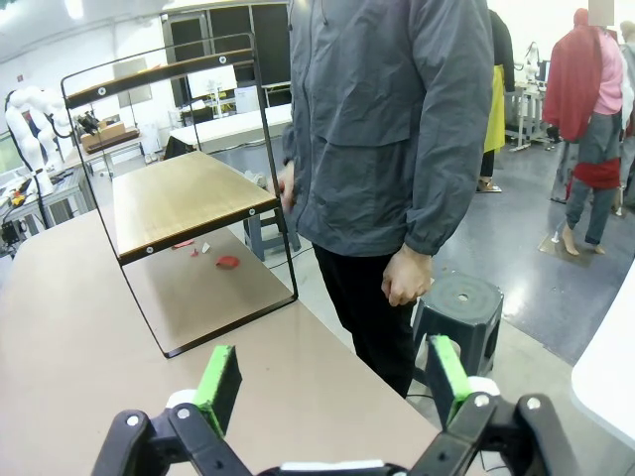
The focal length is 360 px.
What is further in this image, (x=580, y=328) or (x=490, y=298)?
(x=580, y=328)

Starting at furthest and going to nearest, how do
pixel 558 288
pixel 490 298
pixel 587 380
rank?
pixel 558 288 > pixel 490 298 > pixel 587 380

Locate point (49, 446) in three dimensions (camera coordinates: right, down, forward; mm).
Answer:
(-337, 254, 324)

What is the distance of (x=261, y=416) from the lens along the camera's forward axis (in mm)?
356

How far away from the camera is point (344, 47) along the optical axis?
19.85 inches

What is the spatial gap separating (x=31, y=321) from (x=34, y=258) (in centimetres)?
46.4

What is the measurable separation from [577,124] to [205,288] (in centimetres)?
191.1

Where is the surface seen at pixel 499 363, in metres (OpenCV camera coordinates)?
(0.761, 0.464, 1.281)

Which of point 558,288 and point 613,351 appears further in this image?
point 558,288

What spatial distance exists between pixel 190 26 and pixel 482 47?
25.390 feet

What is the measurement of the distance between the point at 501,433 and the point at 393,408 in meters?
0.28

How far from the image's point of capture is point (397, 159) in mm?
562

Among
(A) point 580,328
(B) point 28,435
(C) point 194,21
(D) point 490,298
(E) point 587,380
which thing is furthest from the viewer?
(C) point 194,21

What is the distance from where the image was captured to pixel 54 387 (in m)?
0.42

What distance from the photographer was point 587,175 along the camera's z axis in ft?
5.08

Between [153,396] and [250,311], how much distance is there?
0.612 ft

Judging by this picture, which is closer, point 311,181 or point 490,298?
point 311,181

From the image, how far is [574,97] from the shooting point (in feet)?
4.54

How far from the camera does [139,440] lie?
0.248ft

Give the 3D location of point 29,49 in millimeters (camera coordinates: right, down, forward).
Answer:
(-4345, -3077, 3672)

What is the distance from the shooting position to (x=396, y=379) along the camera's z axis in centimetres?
85.4

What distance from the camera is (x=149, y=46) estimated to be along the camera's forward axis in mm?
5408

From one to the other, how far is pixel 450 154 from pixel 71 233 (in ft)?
3.83
